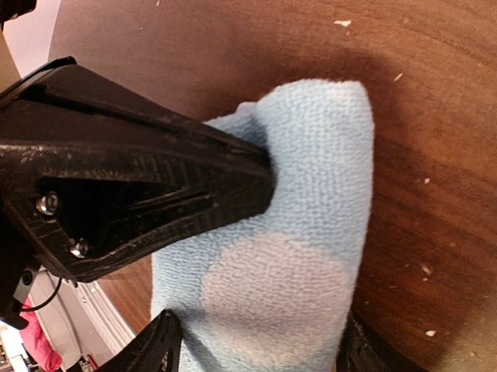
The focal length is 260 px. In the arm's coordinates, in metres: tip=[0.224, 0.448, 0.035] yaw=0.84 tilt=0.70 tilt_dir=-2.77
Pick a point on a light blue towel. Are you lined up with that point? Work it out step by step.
Light blue towel: pixel (258, 288)
Going straight down, the gripper lands at: (256, 325)
Offset right in the image ≈ 0.011 m
Offset up in the image ≈ 0.026 m
Image right, in the arm's axes = (cos(yaw), sin(yaw)) = (cos(0.84), sin(0.84)) = (0.667, 0.745)
Image up, in the arm's axes = (-sin(yaw), cos(yaw)) = (-0.745, 0.667)
Move = offset right · image right + offset up · image up = 0.011 · (0.667, 0.745) + 0.026 · (-0.745, 0.667) = (-0.012, 0.026) m
New position = tip + move = (0.224, 0.448) + (-0.012, 0.026) = (0.212, 0.474) m
Distance to move = √((-0.012)² + 0.026²) = 0.029 m
Lined up (within 0.02 m)? 0.029 ≥ 0.02, so no
